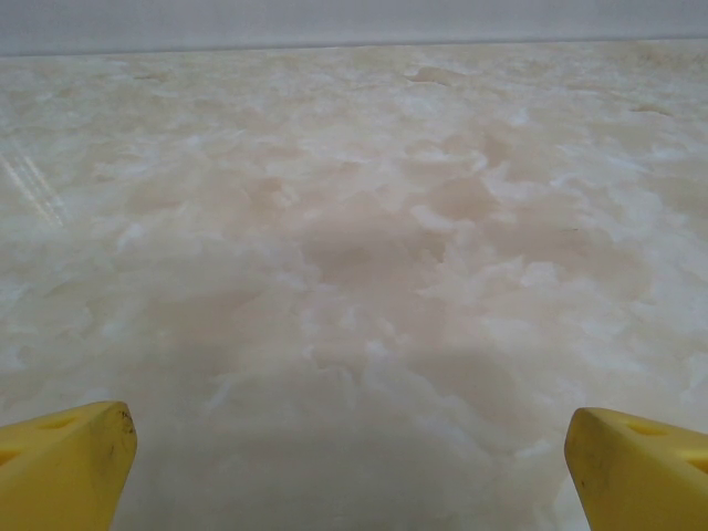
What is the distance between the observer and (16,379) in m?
0.173

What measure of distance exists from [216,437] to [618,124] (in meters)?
0.316

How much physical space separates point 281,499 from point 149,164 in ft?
0.688

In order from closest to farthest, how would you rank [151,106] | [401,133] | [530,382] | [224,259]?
[530,382] → [224,259] → [401,133] → [151,106]

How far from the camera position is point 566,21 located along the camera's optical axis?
40.2 centimetres

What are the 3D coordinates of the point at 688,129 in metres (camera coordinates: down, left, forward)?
(-0.094, -0.231, 0.290)

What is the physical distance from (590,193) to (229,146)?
219 millimetres

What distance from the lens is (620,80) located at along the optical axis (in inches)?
13.23

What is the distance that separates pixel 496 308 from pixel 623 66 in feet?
0.937

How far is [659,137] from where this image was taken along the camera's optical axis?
0.284 m

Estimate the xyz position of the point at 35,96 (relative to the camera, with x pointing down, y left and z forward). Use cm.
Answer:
(-12.8, 23.0, 31.9)

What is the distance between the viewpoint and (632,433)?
77mm

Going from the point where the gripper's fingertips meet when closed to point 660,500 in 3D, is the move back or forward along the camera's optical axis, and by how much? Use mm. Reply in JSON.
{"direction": "back", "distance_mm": 26}

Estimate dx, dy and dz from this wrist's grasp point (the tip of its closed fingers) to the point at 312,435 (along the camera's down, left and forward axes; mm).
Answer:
(27, 13, 66)

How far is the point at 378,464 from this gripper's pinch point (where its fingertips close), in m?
0.069

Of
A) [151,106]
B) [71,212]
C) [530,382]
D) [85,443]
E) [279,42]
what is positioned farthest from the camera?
[279,42]

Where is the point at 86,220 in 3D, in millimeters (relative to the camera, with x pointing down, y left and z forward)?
(-26, 140, 233)

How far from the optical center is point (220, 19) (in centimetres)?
38.3

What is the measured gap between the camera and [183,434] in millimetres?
159

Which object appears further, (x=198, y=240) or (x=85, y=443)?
(x=198, y=240)

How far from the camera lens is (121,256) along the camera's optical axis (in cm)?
21.7

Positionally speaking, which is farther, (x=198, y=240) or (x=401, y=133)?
(x=401, y=133)

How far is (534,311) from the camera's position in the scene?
0.195 meters

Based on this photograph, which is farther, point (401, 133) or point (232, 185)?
point (401, 133)

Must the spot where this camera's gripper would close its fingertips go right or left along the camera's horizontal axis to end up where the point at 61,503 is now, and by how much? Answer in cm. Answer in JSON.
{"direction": "left", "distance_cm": 4.9}

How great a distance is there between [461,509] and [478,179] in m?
0.178

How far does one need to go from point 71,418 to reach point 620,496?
0.103m
